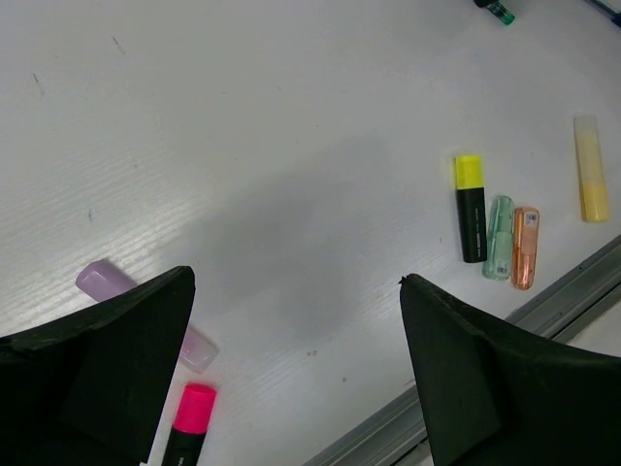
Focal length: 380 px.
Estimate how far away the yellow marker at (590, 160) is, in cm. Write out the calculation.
True size: about 11.7 cm
Edge pixels: (586, 115), (596, 222)
Size in pixels = sqrt((596 - 586)^2 + (222 - 115)^2) = 107 px
Depth = focal length * true size / size in pixels = 380 * 11.7 / 107 = 41.6 cm
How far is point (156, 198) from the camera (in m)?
0.30
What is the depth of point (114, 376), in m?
0.09
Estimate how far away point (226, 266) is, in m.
0.32
